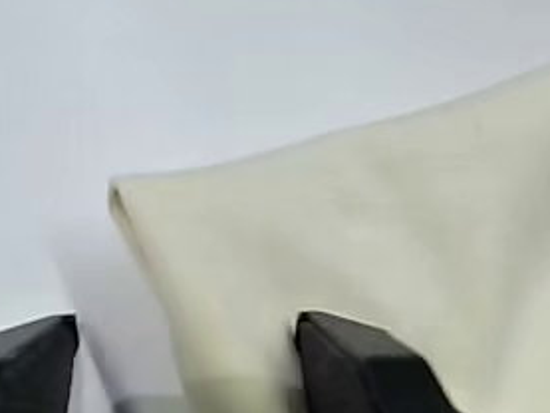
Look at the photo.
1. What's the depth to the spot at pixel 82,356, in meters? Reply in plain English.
The depth of the spot at pixel 82,356 is 0.092 m.
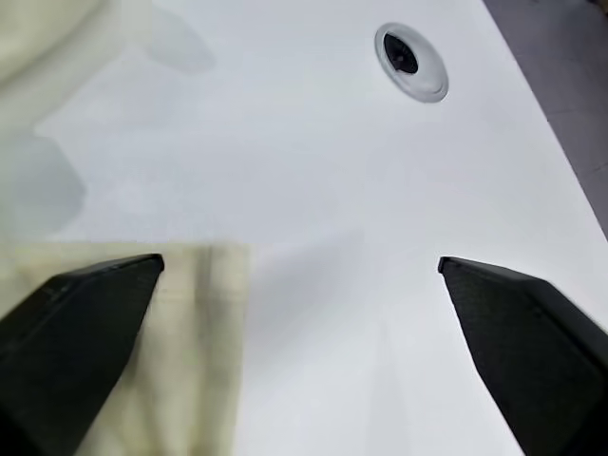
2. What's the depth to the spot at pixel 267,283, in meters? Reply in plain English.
The depth of the spot at pixel 267,283 is 0.118 m.
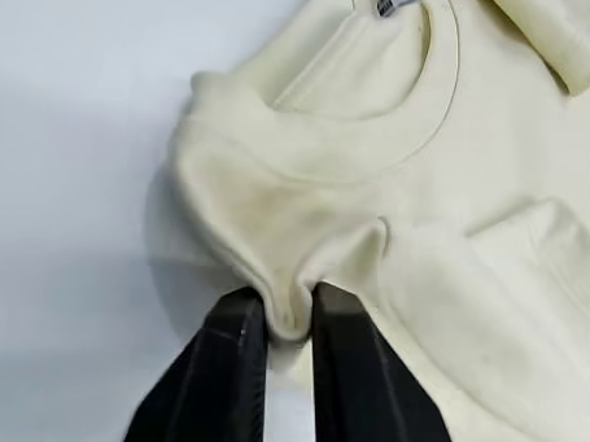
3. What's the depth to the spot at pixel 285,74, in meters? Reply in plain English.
The depth of the spot at pixel 285,74 is 0.130 m.
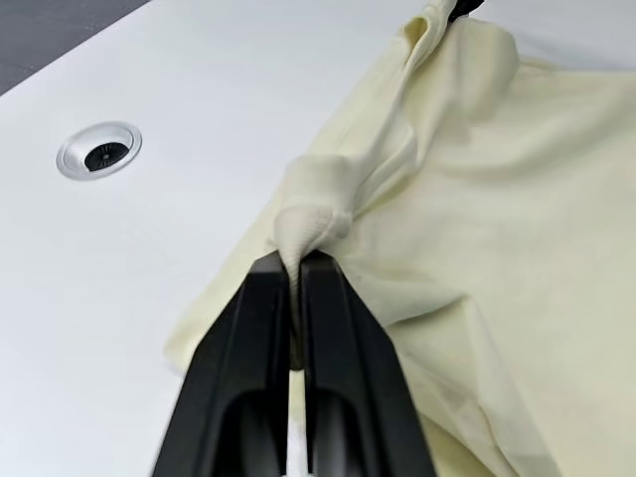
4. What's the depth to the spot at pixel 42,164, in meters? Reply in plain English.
The depth of the spot at pixel 42,164 is 0.234 m.
